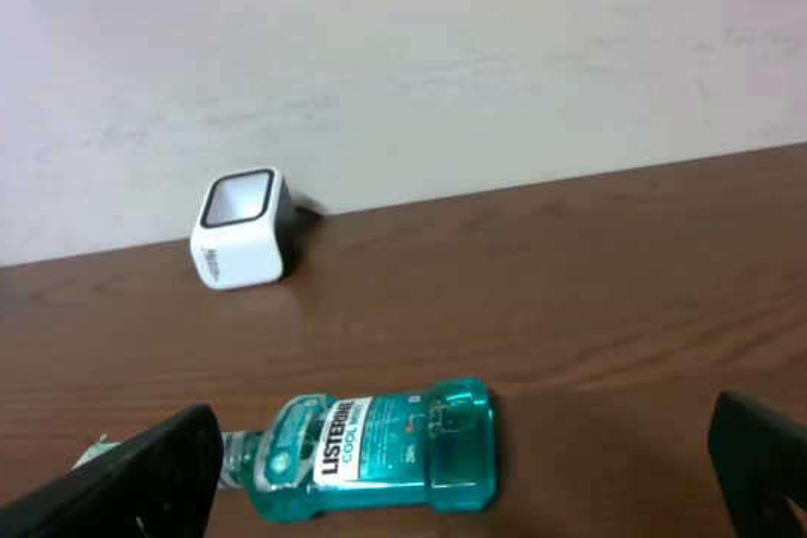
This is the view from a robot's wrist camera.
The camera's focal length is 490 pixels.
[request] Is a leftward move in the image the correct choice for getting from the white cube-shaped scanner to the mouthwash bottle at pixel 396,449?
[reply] No.
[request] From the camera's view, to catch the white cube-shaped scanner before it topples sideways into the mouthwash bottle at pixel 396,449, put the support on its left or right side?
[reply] Right.
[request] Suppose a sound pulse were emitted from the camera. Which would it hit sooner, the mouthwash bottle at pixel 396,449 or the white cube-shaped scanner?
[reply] The mouthwash bottle.
